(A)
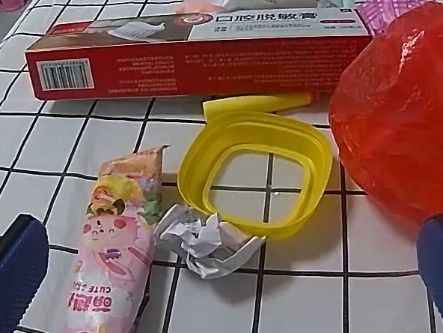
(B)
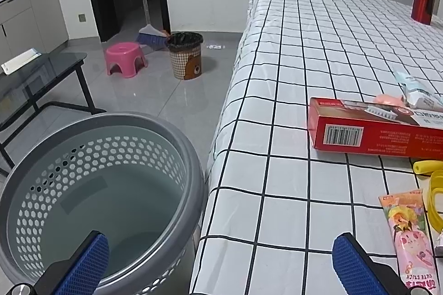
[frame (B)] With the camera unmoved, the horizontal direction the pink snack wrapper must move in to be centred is left.
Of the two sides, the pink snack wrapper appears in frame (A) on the left.
